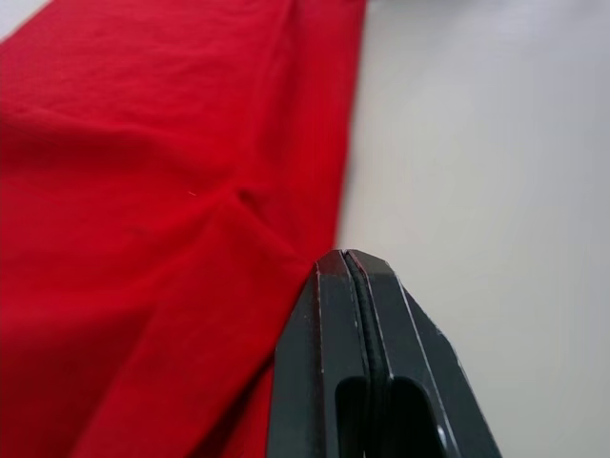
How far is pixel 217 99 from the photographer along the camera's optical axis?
0.17 m

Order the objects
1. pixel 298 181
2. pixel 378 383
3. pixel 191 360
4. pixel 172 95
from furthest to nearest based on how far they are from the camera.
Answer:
pixel 172 95 → pixel 298 181 → pixel 191 360 → pixel 378 383

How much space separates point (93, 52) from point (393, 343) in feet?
0.75

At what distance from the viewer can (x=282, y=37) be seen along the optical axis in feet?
0.61

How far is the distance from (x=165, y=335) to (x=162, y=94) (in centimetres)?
13.0

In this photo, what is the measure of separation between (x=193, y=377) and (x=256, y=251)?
0.03m

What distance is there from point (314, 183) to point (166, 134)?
0.07 metres

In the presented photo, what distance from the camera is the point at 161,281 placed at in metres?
0.10

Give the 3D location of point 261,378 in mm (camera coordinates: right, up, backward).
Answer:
(-9, -31, -78)

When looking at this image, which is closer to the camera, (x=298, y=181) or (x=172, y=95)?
(x=298, y=181)

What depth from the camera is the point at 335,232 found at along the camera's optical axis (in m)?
0.11

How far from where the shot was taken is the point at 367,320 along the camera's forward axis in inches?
2.60

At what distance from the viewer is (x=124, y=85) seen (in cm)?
18.4

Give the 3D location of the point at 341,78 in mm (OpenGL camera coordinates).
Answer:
(17, 66, -166)

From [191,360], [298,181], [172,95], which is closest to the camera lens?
[191,360]

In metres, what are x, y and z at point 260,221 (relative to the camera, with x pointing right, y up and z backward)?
(-0.012, 0.002, -0.102)

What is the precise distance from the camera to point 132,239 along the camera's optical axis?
11.5cm

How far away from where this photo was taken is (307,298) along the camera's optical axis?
7.2 cm

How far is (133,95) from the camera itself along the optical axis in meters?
0.18

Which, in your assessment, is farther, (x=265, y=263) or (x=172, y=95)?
(x=172, y=95)

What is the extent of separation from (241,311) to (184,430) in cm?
2.6

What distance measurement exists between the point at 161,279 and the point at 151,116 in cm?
9.3
